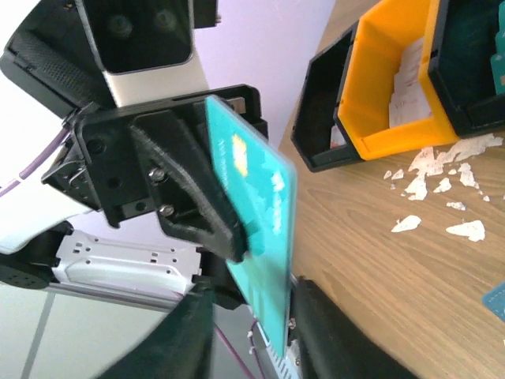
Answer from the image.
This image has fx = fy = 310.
Tell me how to nudge the arm so it's aiming right at the teal card near (256, 178).
[A] 0 cm right; 4 cm up
[B] 0 cm right; 4 cm down
Answer: A
